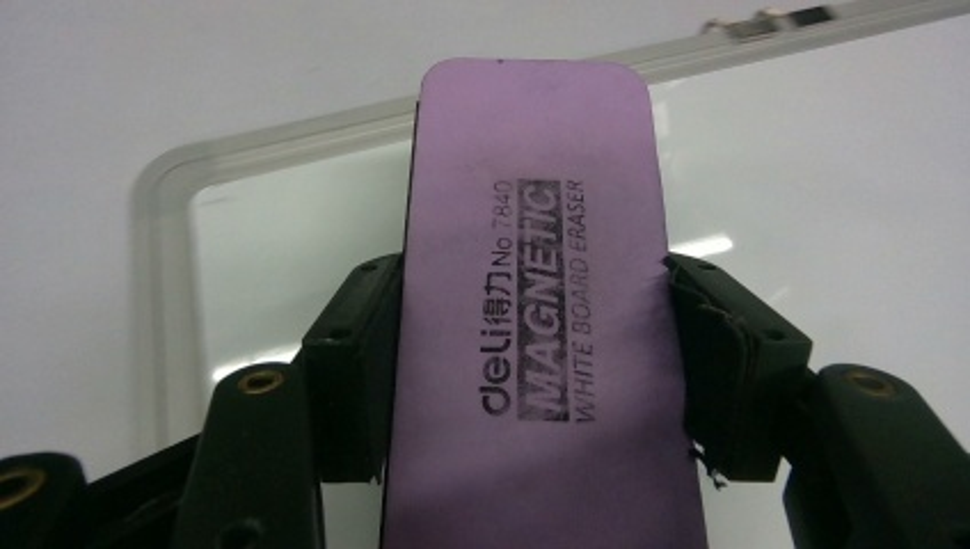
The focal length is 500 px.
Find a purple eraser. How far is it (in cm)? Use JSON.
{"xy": [541, 460], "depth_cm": 7.4}
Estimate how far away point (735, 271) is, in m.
0.149
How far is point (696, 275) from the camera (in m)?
0.083
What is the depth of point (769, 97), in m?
0.177
